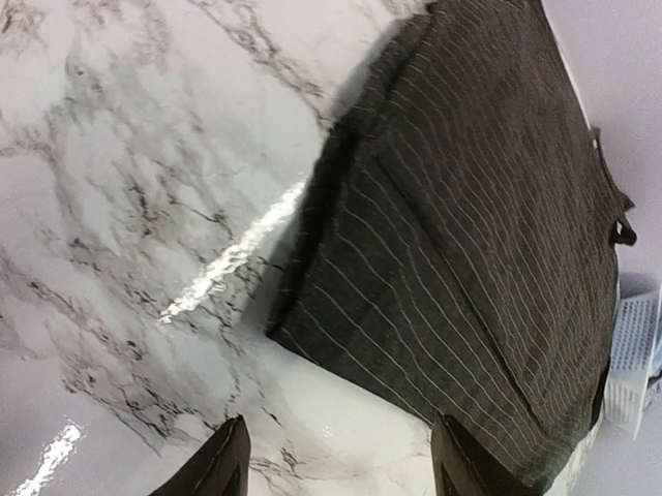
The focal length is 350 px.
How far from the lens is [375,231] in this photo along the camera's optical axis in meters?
0.158

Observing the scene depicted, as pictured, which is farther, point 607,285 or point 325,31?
point 607,285

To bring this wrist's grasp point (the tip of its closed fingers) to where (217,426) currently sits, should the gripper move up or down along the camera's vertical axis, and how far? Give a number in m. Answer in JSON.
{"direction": "down", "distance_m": 0.018}

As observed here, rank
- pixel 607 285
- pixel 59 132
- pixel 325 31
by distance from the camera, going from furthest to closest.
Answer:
pixel 607 285 → pixel 325 31 → pixel 59 132

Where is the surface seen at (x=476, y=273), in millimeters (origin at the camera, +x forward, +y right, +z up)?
(212, 89, -12)

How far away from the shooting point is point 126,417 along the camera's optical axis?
10.6 centimetres

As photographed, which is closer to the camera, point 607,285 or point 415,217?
point 415,217

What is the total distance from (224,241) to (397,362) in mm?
105

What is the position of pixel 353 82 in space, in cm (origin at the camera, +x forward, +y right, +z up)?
(16.3, 0.8, 8.8)

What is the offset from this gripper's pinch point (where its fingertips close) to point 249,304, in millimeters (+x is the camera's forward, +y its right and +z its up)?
(43, -36, 33)

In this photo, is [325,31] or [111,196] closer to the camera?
[111,196]

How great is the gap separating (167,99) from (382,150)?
0.320ft

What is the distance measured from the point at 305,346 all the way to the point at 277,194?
0.206 feet

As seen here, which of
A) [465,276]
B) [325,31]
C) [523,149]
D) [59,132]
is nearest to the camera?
[59,132]

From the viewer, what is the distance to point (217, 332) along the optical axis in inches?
5.03

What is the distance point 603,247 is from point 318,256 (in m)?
0.498

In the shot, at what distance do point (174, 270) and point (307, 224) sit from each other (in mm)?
60

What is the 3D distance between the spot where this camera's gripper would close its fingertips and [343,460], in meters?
0.091

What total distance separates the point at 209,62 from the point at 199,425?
14.8cm

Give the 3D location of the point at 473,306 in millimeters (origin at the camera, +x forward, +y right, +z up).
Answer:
(211, 87, -33)

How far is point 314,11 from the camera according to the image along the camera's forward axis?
0.148 metres

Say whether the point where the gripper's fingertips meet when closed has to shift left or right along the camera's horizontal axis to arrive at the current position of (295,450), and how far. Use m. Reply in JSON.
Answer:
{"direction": "left", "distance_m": 0.021}

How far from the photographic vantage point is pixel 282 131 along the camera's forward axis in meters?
0.142

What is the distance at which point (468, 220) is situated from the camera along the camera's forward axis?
205mm

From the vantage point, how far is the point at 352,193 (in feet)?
0.481

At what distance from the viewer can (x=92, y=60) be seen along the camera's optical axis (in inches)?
3.72

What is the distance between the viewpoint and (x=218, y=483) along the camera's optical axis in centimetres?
6.7
